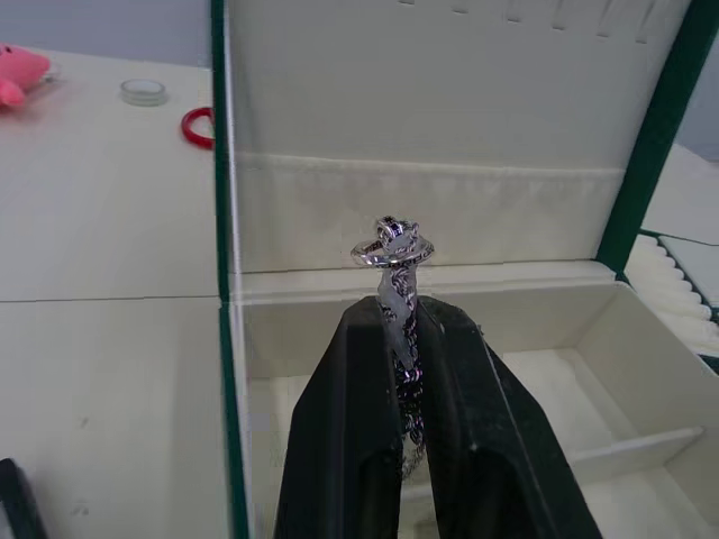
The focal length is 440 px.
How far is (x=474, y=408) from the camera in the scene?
0.062 metres

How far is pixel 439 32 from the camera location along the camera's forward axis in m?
0.177

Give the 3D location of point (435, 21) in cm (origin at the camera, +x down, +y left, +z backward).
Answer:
(-9.8, -3.0, -17.5)

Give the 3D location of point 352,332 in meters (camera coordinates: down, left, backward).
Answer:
(0.011, 0.001, -0.076)

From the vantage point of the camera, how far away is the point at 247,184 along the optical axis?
18.1cm

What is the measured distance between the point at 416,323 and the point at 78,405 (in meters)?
0.190

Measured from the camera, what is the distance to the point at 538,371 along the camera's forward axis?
0.265 m

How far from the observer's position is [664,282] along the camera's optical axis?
34.0 cm

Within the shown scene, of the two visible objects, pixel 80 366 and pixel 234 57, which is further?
pixel 80 366

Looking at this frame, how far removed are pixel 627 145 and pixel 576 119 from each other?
0.040 meters

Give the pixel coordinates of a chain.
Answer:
(393, 248)

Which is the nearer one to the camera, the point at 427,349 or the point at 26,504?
the point at 427,349

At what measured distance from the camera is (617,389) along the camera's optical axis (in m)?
0.255

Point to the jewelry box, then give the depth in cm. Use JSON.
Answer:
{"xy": [551, 387], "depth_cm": 25.7}

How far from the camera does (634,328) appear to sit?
24.5 centimetres

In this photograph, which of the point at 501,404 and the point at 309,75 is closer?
the point at 501,404

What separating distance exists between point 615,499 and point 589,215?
146mm

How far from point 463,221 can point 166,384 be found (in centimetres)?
16.9

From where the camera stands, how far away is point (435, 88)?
19.0cm
